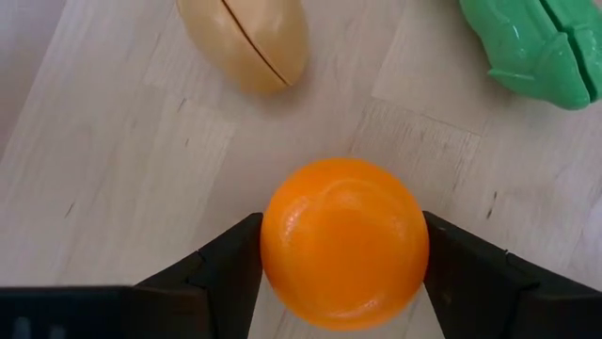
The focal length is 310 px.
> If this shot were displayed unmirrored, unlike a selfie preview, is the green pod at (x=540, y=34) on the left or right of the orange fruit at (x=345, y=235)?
right
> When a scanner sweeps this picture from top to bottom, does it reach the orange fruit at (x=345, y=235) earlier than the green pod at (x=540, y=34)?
no
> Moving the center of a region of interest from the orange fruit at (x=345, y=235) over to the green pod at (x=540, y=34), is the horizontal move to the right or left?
right
